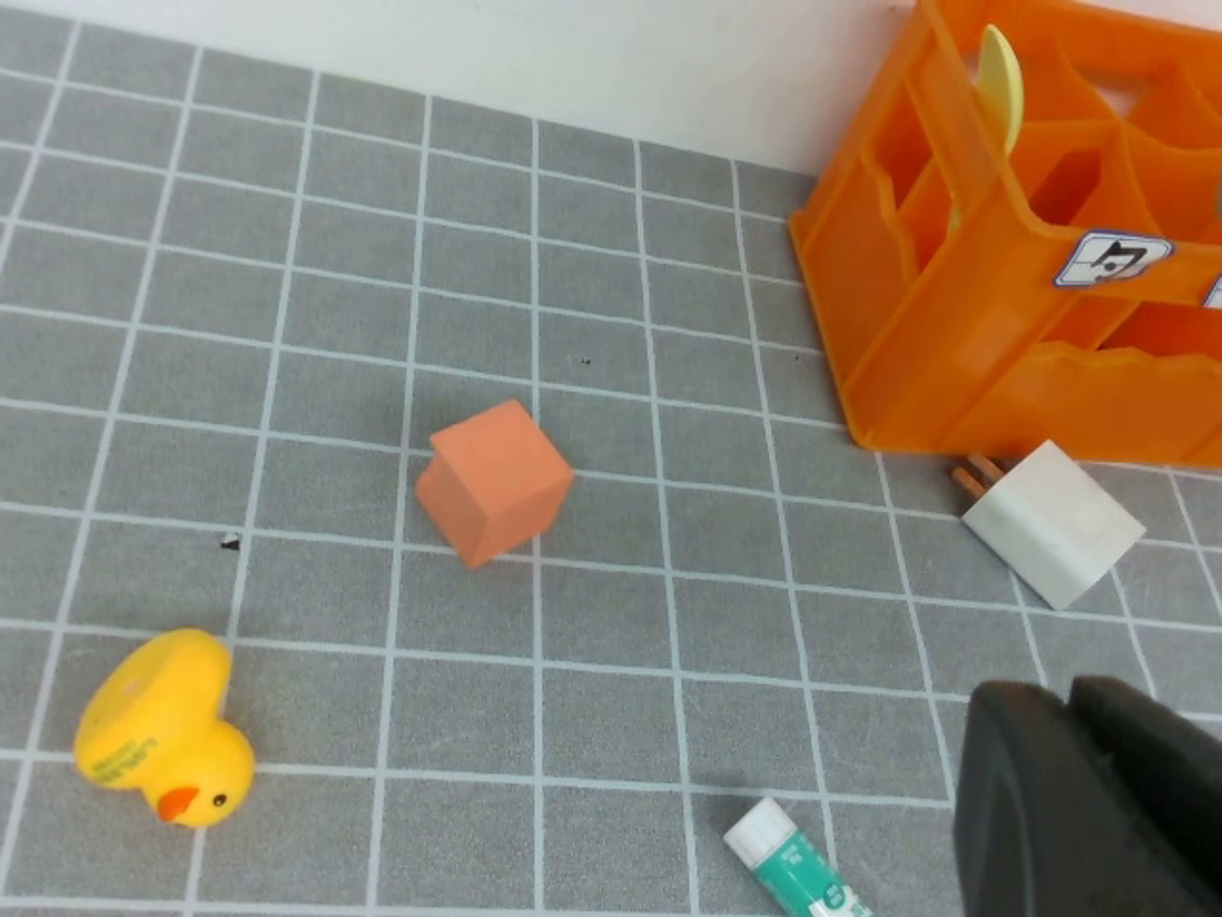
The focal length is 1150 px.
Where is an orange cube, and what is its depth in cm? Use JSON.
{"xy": [493, 486], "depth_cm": 37.7}
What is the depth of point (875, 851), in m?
0.38
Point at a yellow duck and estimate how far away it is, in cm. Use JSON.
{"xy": [155, 736], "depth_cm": 30.2}
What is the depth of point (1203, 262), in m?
0.40
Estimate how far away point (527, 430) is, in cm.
39.3
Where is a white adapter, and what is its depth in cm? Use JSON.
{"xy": [1045, 516], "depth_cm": 44.9}
